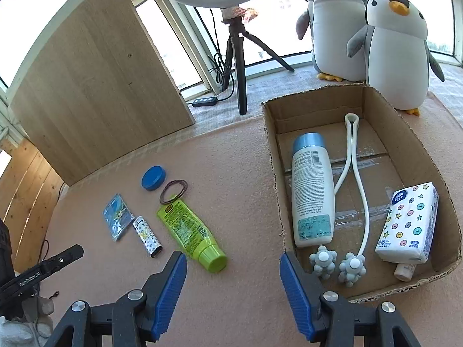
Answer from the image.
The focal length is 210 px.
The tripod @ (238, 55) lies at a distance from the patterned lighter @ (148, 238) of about 35 cm.
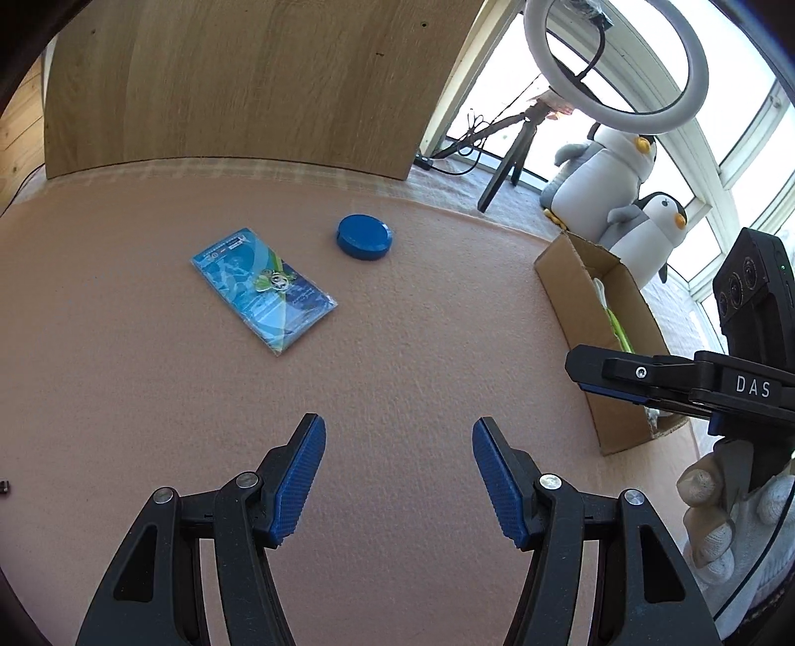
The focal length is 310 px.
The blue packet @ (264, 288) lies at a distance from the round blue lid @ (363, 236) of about 10 cm.
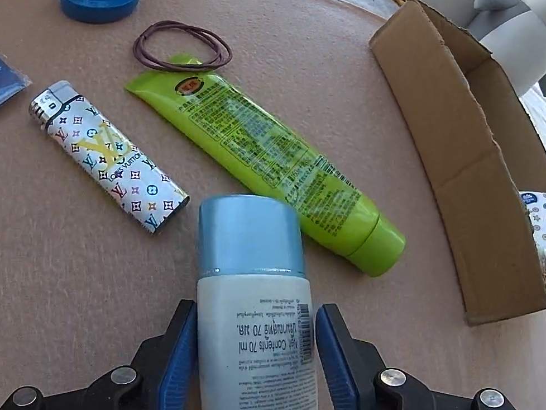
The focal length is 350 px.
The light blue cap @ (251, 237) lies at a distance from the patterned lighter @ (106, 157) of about 6 cm.
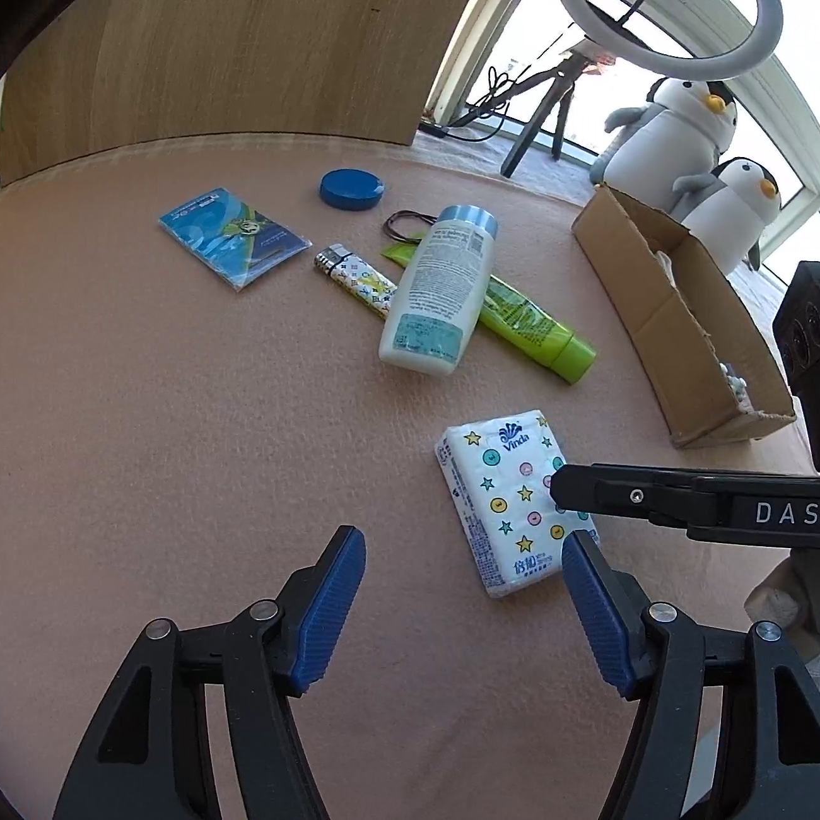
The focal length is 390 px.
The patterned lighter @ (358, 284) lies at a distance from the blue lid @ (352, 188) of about 11 cm.
